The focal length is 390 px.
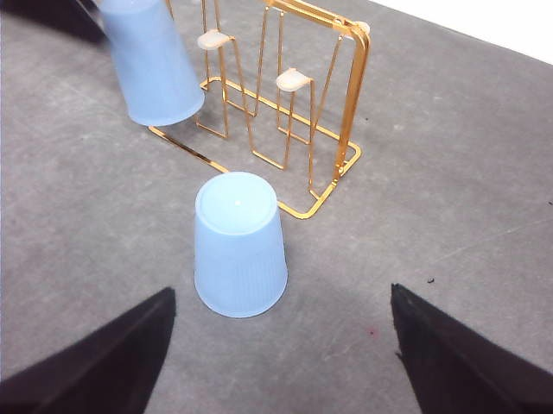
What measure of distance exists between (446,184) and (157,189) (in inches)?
12.35

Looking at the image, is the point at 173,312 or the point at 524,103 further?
the point at 524,103

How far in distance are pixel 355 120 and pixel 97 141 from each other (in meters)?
0.309

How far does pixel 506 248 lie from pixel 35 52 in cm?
64.2

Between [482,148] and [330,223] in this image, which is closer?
[330,223]

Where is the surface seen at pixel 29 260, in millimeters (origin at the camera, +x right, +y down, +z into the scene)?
(-229, 49, 354)

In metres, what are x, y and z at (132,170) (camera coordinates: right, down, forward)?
(-0.164, -0.039, 0.425)

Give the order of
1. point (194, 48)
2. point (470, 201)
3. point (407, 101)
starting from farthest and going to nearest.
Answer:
point (194, 48)
point (407, 101)
point (470, 201)

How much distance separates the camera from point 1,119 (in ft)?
1.515

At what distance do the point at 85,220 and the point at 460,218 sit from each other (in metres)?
0.376

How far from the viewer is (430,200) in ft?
1.379

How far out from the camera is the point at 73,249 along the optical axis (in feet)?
1.189

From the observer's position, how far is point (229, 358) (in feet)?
1.021

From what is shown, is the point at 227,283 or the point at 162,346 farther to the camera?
the point at 227,283

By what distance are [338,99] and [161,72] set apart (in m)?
0.238

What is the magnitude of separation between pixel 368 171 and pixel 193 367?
271 millimetres

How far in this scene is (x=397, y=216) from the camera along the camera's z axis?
40.5 centimetres

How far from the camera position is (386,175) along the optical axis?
0.439 m

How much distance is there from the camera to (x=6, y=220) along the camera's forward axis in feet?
1.240

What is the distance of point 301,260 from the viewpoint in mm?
368

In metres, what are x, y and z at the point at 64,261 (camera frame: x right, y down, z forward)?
(-0.198, 0.051, 0.354)

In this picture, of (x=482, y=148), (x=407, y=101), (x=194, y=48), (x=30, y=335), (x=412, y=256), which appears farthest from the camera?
(x=194, y=48)

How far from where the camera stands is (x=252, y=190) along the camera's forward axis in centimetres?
27.7
